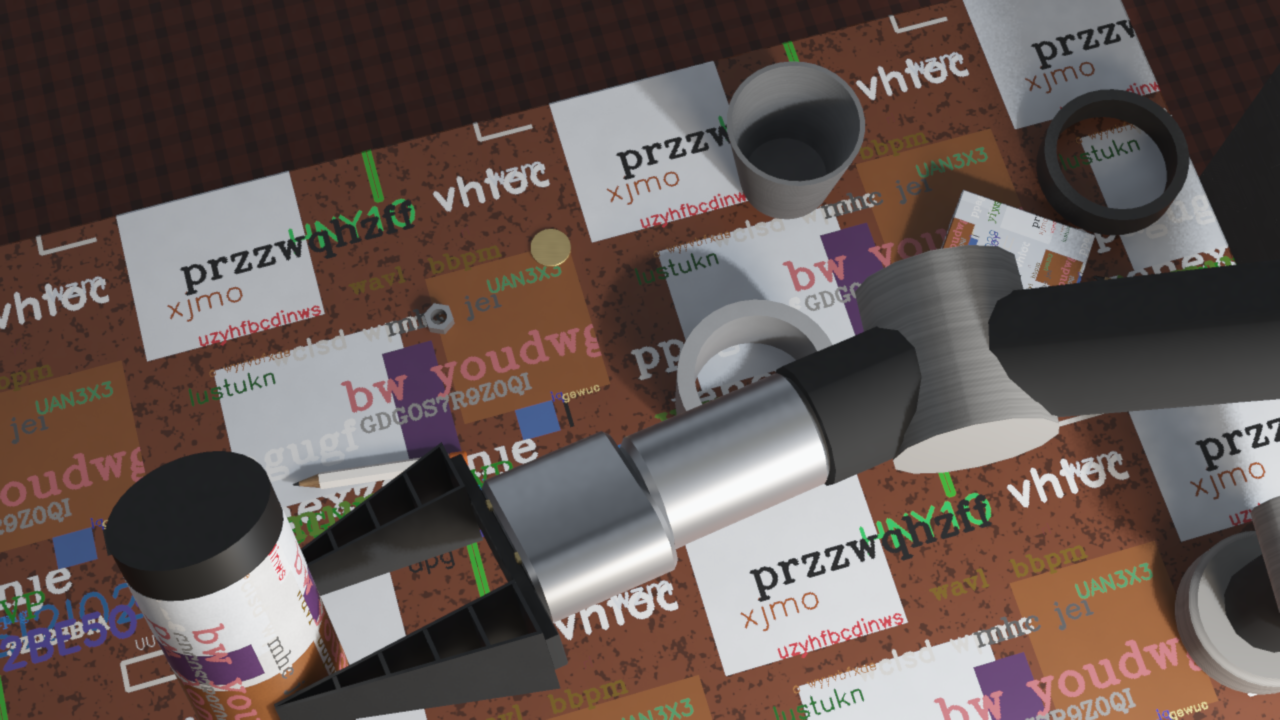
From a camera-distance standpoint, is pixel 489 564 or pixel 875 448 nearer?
pixel 875 448

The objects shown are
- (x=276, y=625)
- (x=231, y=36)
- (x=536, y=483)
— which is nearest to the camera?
(x=276, y=625)

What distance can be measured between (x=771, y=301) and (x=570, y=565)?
16.51 inches

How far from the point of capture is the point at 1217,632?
3.304ft

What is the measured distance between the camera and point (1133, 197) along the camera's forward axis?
1.14 metres

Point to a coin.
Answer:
(550, 248)

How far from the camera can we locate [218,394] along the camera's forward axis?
3.566 ft

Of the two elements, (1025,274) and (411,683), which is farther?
(1025,274)

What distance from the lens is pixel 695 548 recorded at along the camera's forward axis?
105.7 cm

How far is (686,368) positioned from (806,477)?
34.6cm

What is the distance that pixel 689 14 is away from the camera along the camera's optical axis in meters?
1.97

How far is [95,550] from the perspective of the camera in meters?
1.05

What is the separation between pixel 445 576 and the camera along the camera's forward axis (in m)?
1.05

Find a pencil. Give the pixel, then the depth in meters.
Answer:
[361, 474], 1.061 meters

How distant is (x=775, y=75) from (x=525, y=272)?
197 millimetres

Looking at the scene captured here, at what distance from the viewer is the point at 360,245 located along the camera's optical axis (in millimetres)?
1120

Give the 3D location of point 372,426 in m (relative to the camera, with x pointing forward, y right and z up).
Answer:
(1.081, -0.162, -0.040)

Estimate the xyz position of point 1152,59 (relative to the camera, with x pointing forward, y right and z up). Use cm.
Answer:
(195.2, 56.2, 33.0)

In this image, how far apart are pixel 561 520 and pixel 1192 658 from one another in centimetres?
50.9
